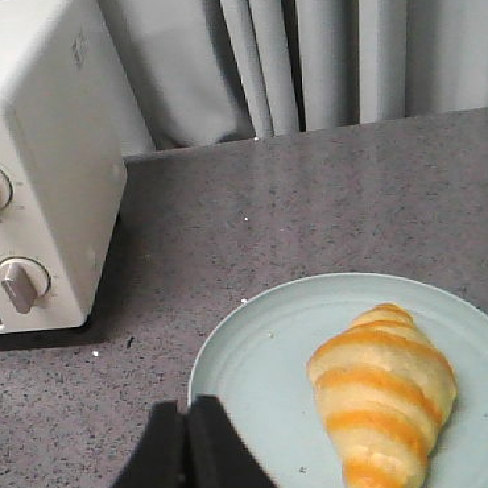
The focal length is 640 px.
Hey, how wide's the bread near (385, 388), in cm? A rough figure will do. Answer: roughly 8 centimeters
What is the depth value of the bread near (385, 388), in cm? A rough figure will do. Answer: Approximately 36 centimeters.
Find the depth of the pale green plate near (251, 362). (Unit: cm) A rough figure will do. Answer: Depth: 44 centimeters.
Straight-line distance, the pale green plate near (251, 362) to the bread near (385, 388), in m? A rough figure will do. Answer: 0.11 meters
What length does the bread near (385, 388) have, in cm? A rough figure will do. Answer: Around 11 centimeters long.
